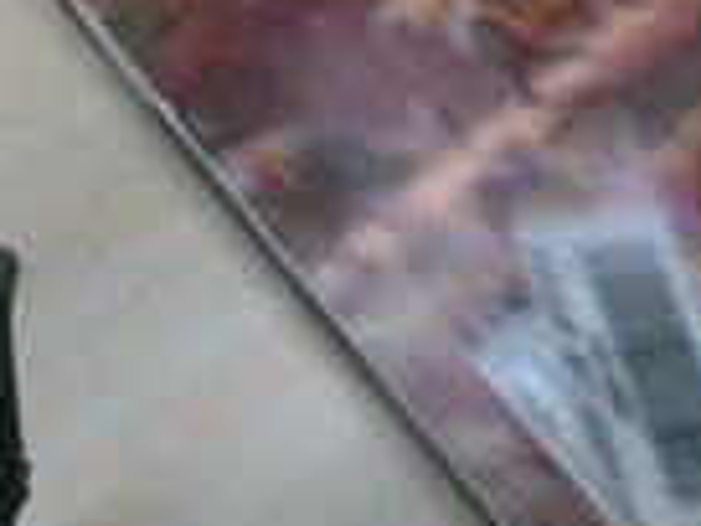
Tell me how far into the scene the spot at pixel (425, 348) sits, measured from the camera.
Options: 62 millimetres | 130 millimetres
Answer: 130 millimetres
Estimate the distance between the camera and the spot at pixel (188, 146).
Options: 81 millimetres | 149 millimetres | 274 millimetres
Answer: 149 millimetres
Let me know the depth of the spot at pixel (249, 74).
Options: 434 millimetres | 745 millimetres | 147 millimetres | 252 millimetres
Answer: 147 millimetres
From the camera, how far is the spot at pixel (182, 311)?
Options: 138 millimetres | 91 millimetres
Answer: 138 millimetres
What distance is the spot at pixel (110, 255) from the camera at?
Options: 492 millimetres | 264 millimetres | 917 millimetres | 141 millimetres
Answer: 141 millimetres
